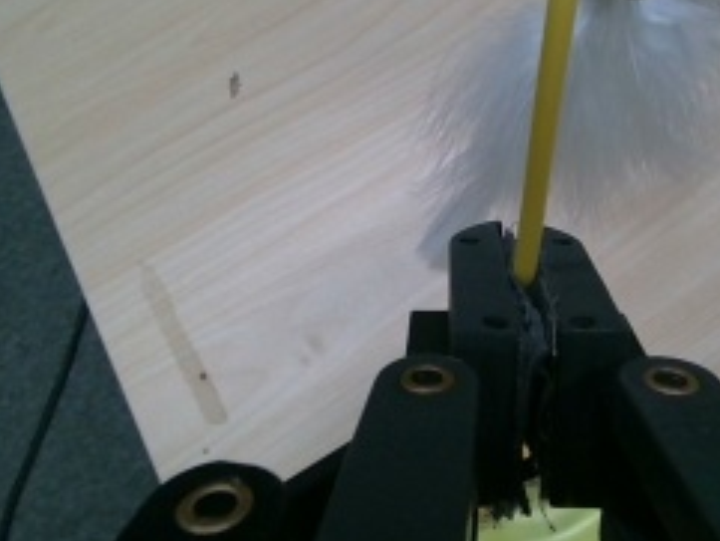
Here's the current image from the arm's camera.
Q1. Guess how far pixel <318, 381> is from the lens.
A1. Roughly 28.9cm from the viewpoint.

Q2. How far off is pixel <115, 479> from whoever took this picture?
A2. Estimated at 97.5cm.

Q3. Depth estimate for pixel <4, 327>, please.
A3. Looks like 110.0cm.

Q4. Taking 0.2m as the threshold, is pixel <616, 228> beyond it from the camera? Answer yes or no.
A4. Yes

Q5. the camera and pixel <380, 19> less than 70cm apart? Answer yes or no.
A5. Yes

